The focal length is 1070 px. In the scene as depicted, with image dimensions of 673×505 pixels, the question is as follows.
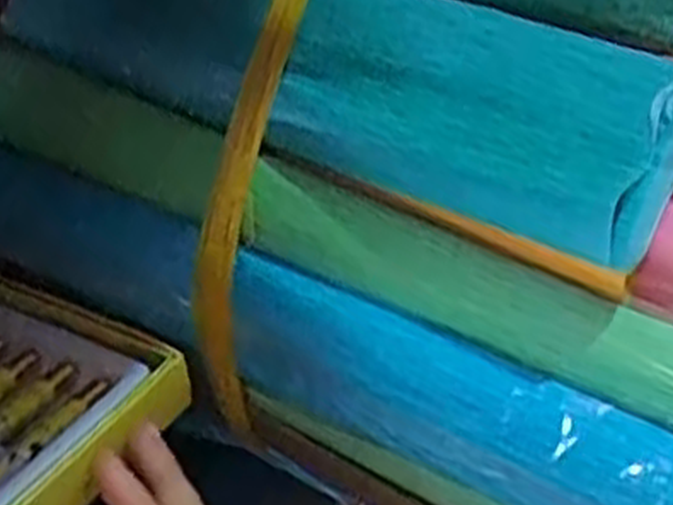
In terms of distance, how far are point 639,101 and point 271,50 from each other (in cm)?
12.1

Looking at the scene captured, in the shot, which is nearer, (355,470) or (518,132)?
(518,132)

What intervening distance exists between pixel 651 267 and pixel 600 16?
0.256 feet

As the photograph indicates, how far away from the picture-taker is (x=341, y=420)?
360mm

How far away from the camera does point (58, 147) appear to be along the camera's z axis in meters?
0.387

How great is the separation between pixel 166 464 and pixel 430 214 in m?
0.120

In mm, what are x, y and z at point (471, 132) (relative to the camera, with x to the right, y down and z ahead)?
(39, -35, 308)

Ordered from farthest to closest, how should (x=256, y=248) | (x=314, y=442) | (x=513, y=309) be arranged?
1. (x=314, y=442)
2. (x=256, y=248)
3. (x=513, y=309)

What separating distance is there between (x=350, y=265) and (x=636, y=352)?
0.297 feet

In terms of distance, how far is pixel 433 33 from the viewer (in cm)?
32.0

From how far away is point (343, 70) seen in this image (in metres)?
0.333

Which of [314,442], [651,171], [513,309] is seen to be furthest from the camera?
[314,442]

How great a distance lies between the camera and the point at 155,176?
14.52 inches

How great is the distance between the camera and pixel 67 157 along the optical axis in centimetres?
38.5

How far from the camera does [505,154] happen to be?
301 mm

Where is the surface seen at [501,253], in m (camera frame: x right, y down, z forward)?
(0.050, 0.000, 0.323)

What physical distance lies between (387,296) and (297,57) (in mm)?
82

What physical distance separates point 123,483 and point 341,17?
0.532 ft

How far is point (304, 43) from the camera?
34.1 centimetres

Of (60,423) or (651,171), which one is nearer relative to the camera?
(651,171)

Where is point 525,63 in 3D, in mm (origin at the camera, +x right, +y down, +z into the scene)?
(54, -54, 305)

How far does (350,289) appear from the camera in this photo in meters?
0.336

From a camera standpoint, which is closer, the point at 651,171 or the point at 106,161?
the point at 651,171
